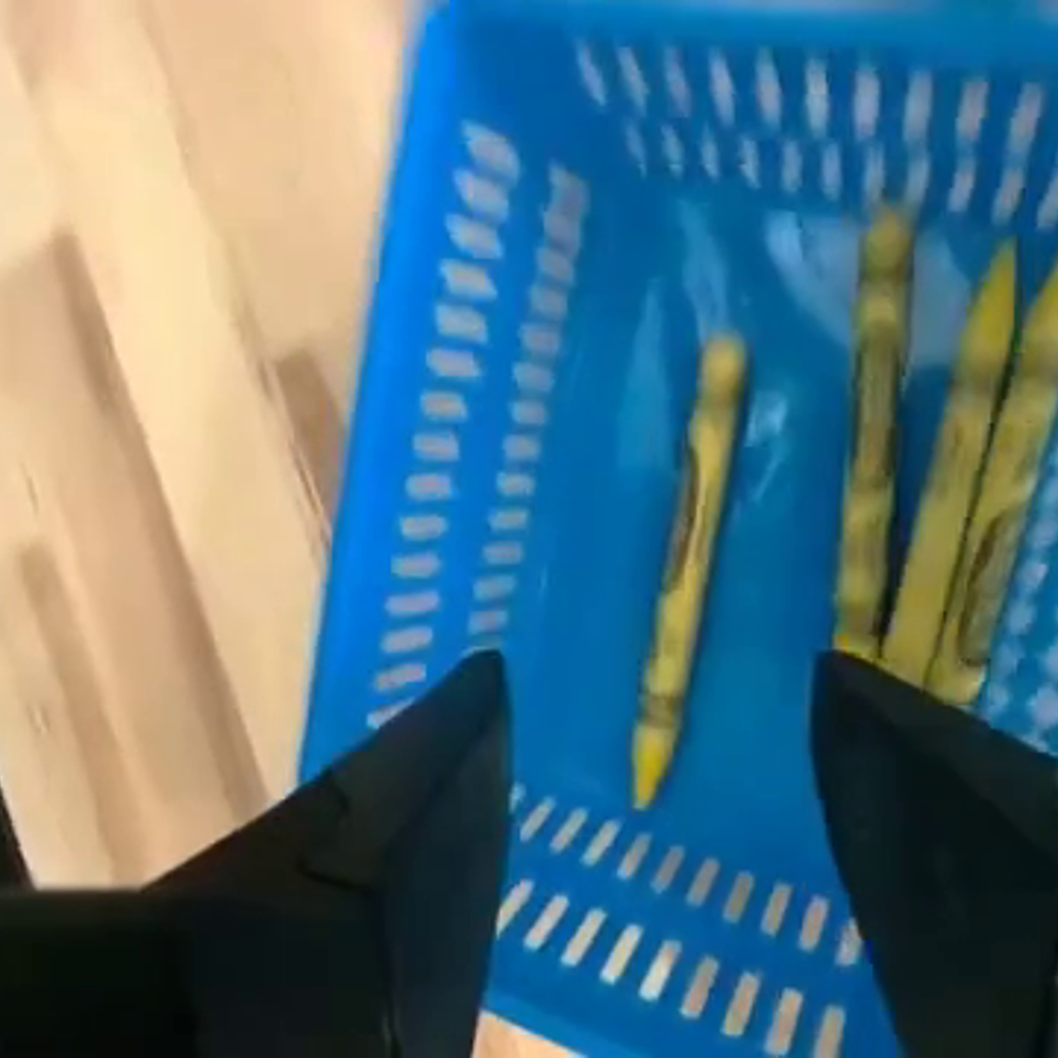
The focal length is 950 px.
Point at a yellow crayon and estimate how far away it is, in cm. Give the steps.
Pixel: (727, 365)
Opposite edges: (644, 808), (729, 339)
Apparent size = √((729 - 644)² + (808 - 339)²) = 477 px
Actual size ≈ 9.4 cm
Distance from the camera = focal length · actual size / apparent size = 950 · 9.4 / 477 = 18.7 cm
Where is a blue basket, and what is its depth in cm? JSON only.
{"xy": [609, 116], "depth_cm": 15.7}
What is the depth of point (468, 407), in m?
0.167
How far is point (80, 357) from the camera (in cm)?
24.4
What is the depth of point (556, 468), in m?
0.193
